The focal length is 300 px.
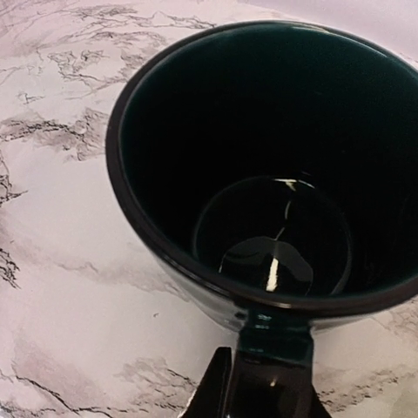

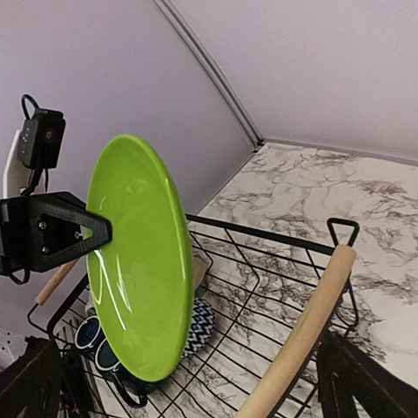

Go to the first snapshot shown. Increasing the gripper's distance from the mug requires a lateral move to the left.
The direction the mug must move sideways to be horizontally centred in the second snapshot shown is right.
